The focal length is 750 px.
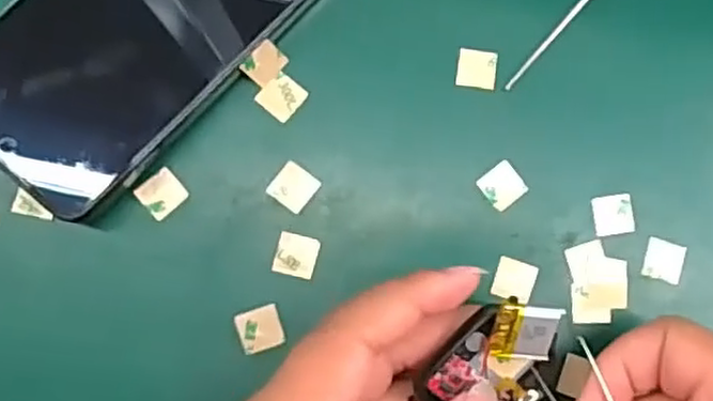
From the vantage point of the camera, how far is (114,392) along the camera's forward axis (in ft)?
1.00

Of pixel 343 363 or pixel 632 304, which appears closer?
pixel 343 363

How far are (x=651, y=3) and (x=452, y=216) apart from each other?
119mm

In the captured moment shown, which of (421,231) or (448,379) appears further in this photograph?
(421,231)

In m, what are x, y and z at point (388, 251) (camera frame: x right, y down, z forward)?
(0.014, 0.019, 0.295)

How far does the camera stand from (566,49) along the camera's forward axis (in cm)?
29.4

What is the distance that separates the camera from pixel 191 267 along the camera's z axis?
0.30m

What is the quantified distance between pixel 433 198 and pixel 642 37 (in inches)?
4.25

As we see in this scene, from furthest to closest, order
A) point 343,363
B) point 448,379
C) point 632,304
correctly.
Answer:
1. point 632,304
2. point 448,379
3. point 343,363

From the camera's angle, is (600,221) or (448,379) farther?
(600,221)

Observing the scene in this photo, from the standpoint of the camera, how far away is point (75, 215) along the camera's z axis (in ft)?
0.96

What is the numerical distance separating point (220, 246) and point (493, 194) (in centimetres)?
10.7

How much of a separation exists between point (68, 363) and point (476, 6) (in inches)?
8.13

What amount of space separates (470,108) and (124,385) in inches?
6.62

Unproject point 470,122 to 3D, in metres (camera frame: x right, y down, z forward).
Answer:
(0.047, -0.031, 0.296)

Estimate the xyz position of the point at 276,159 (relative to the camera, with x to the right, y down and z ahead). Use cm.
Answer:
(-2.9, -1.6, 30.1)

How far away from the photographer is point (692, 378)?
0.23 metres

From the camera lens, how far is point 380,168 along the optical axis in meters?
0.30

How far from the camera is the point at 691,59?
289 millimetres

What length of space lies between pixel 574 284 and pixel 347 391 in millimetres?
107

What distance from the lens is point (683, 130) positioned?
28.9 centimetres

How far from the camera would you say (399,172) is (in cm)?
29.8

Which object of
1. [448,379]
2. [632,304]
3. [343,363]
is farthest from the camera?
[632,304]
